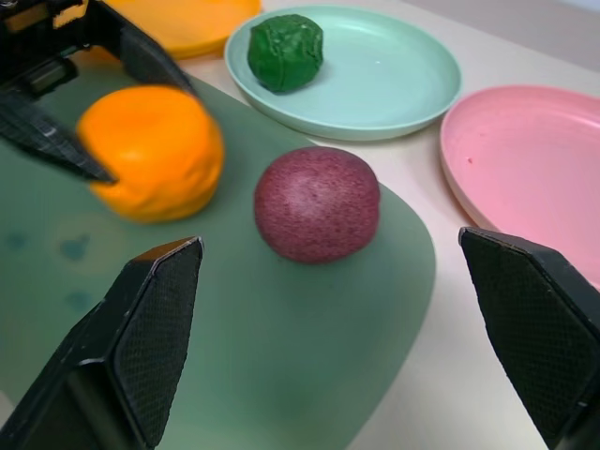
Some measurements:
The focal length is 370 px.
the spot at [286, 97] / the red-purple fruit @ [316, 202] distance:
16.2 cm.
dist the spot at [366, 119] to the spot at [116, 97]:
18.1 cm.
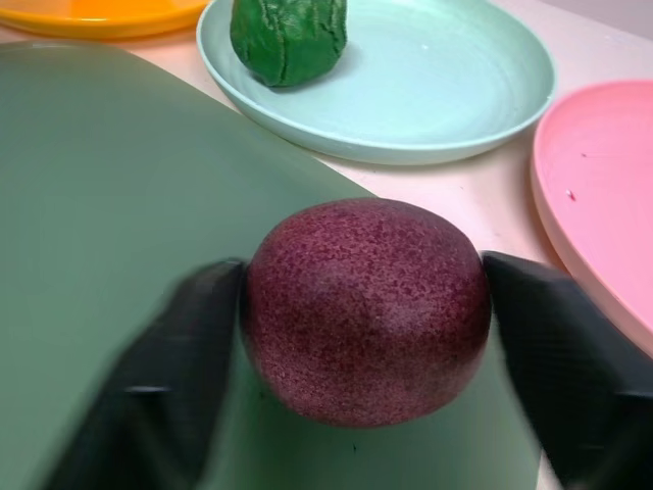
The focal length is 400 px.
the red-purple fruit @ [365, 306] / the spot at [575, 27] distance:
36.7 cm.
dist the spot at [603, 199] to the spot at [344, 389]:
17.6 cm.
